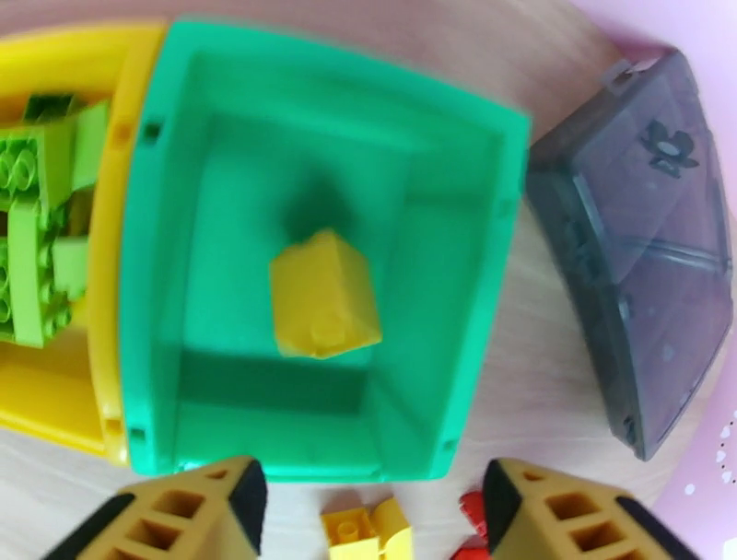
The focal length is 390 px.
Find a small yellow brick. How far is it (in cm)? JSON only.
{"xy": [323, 302], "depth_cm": 13.2}
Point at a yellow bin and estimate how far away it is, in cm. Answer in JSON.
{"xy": [60, 390], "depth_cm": 14.2}
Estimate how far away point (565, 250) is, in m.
0.205
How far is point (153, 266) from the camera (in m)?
0.093
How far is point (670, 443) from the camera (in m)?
0.395
